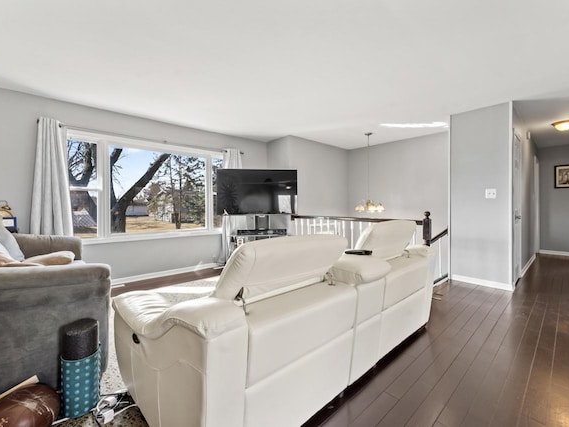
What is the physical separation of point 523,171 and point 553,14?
3132mm

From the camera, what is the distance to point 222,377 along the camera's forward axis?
3.21 ft

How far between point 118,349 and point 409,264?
200 centimetres

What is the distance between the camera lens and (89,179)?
404cm

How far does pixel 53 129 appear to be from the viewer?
11.7ft

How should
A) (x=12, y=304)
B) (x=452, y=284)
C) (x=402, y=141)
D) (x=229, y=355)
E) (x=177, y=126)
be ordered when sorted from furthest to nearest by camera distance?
1. (x=402, y=141)
2. (x=177, y=126)
3. (x=452, y=284)
4. (x=12, y=304)
5. (x=229, y=355)

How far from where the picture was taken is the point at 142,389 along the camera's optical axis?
4.43 ft

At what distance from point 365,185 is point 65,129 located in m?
5.49

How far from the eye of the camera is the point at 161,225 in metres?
4.67

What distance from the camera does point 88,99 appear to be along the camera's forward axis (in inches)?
141

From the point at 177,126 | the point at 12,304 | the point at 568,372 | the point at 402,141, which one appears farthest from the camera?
the point at 402,141

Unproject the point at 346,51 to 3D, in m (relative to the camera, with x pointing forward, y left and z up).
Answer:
(2.46, -0.54, 1.41)

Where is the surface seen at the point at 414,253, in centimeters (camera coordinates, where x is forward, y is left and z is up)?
(245, -113, -35)

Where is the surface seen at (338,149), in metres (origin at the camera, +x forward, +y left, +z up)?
(6.61, -1.27, 1.49)

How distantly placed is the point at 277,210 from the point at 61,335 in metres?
3.92

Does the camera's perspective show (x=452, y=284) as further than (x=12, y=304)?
Yes

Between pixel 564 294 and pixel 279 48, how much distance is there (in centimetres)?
423

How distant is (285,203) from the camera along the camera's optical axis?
17.3 feet

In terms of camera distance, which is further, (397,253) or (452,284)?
(452,284)

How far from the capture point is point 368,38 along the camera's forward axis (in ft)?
7.45

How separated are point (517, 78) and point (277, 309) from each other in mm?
3481

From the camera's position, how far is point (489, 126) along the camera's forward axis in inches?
147

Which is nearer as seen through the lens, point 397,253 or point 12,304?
point 12,304
